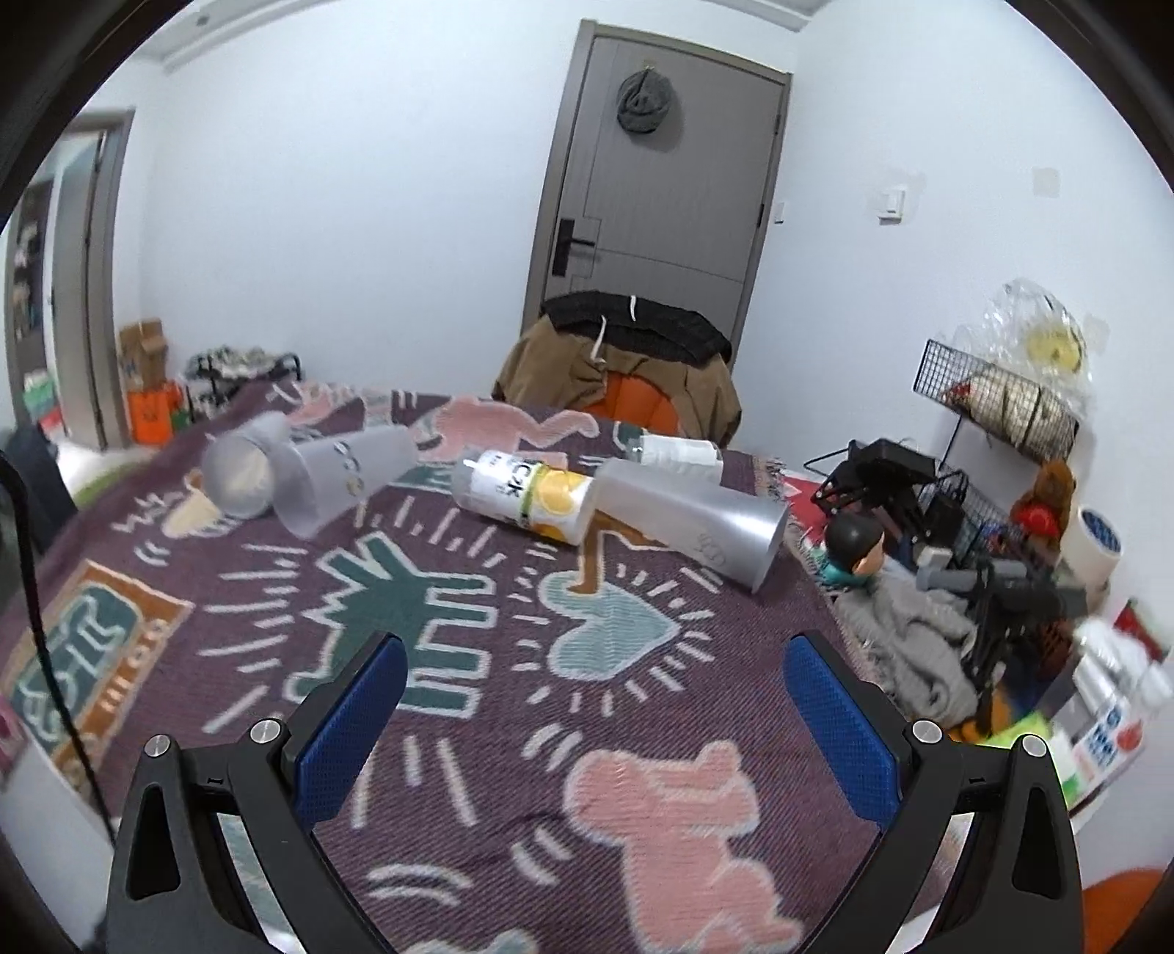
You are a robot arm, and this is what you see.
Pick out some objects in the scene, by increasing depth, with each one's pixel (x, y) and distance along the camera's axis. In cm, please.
- gray cloth: [916, 641]; 30.2 cm
- frosted plastic cup: [318, 481]; 32.0 cm
- frosted plastic cup: [237, 471]; 33.3 cm
- frosted plastic cup: [738, 536]; 36.8 cm
- doll head figurine: [853, 542]; 37.5 cm
- white labeled container: [558, 505]; 37.6 cm
- white labeled container: [700, 459]; 48.4 cm
- brown jacket: [546, 366]; 108.6 cm
- orange chair: [629, 399]; 113.2 cm

